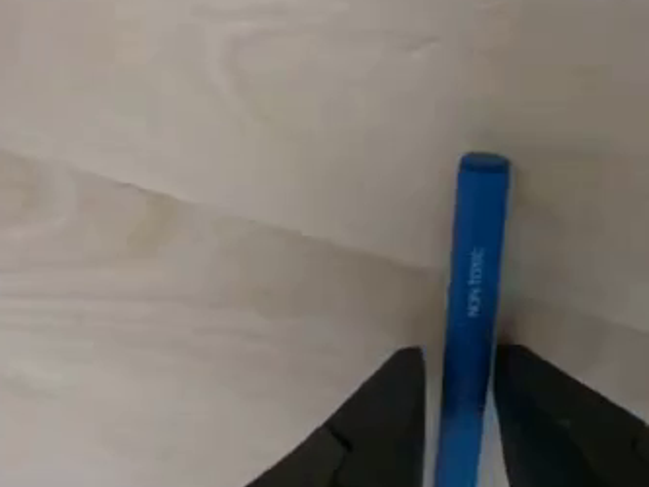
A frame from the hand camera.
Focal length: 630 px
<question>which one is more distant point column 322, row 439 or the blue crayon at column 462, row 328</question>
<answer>the blue crayon at column 462, row 328</answer>
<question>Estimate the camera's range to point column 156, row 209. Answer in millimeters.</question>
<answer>103mm</answer>
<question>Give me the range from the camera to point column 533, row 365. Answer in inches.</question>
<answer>4in</answer>
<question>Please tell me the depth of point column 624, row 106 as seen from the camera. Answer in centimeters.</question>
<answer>8cm</answer>
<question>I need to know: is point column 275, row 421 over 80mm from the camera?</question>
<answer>yes</answer>
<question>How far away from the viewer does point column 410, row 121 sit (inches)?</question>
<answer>4in</answer>
